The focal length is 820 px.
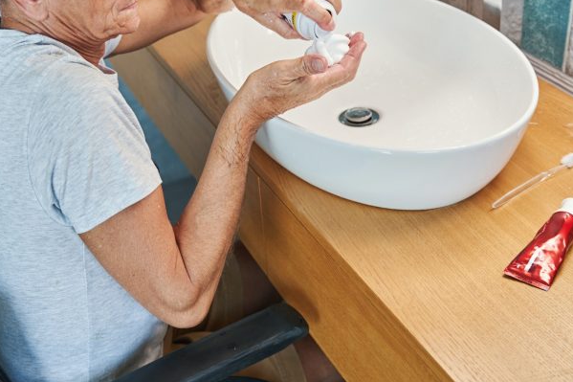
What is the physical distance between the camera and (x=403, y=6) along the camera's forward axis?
59.0 inches

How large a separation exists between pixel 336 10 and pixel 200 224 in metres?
0.50

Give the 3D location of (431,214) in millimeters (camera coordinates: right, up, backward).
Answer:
(201, -34, -1157)

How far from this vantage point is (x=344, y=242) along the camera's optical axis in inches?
44.0

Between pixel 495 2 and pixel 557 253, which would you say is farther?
pixel 495 2

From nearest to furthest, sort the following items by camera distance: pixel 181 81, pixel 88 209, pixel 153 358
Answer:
pixel 88 209, pixel 153 358, pixel 181 81

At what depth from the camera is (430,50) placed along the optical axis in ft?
4.79

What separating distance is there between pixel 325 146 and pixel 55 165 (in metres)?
0.35

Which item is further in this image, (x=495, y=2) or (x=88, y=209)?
(x=495, y=2)

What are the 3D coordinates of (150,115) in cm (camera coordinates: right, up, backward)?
(-33, 18, -199)

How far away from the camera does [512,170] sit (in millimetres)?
1230

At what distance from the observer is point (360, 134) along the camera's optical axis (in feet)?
4.40

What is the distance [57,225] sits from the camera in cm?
111

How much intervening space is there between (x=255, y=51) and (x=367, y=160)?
0.56m

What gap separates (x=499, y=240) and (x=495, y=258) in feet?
0.13

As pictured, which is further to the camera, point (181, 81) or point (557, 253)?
point (181, 81)

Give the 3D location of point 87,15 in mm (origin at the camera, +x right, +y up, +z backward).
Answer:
(-281, 247, -1147)

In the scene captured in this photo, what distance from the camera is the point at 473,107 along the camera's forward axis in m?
1.32

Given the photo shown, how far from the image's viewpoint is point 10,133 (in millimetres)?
1072

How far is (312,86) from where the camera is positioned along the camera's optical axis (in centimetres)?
112

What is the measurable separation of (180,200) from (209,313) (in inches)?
51.5

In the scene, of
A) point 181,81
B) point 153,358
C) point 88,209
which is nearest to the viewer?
point 88,209

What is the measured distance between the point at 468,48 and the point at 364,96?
187 millimetres
